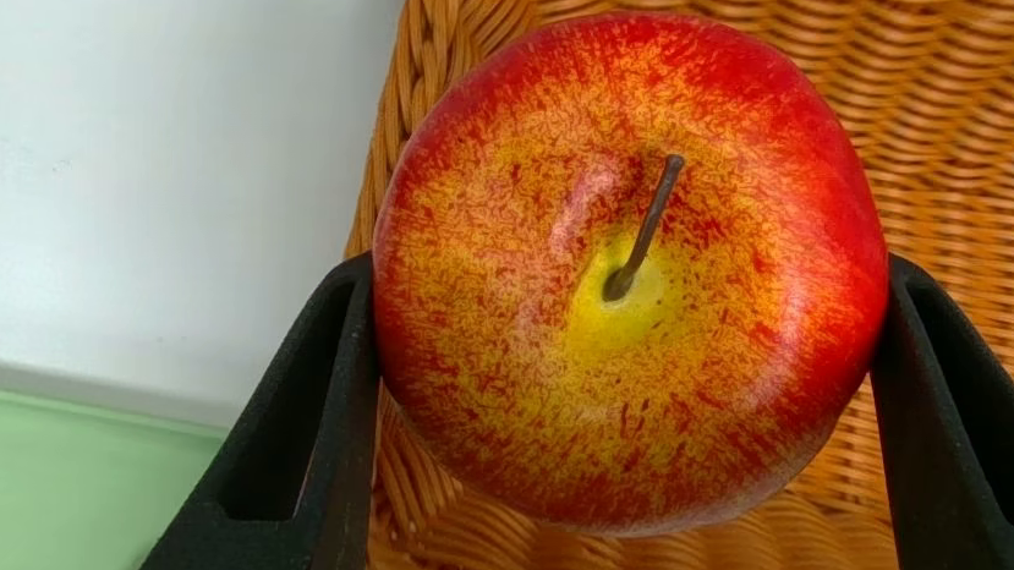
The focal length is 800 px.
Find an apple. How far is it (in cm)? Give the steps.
Location: (625, 394)
Edges: (630, 12), (630, 535)
Size in the image = 535 - 12 = 523 px
True size ≈ 6.9 cm
Depth = focal length × true size / size in the image = 800 × 6.9 / 523 = 10.6 cm
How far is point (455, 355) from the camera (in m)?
0.10
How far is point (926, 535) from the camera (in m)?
0.09
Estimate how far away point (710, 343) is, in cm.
9.7
